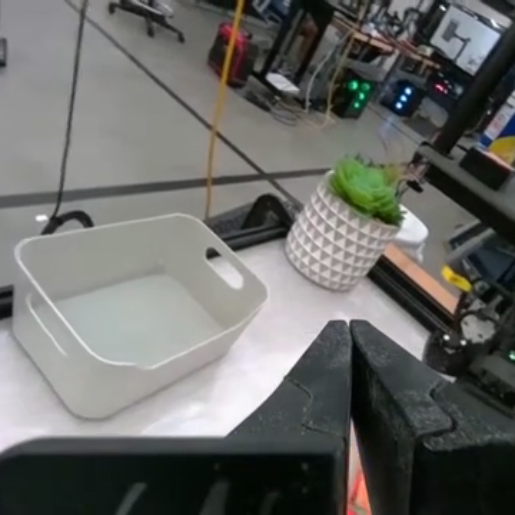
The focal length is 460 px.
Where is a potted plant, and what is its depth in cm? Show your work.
Position in the image: (351, 216)
Opposite edges: (308, 278), (387, 166)
Size in the image = √((387 − 308)² + (278 − 166)²) = 137 px
Actual size ≈ 19.6 cm
Depth = focal length × actual size ÷ size in the image = 460 × 19.6 ÷ 137 = 65.8 cm
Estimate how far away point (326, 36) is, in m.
4.40
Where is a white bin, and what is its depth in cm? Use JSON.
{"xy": [132, 314], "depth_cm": 45.9}
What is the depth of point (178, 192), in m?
2.33
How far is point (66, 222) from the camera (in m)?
1.54
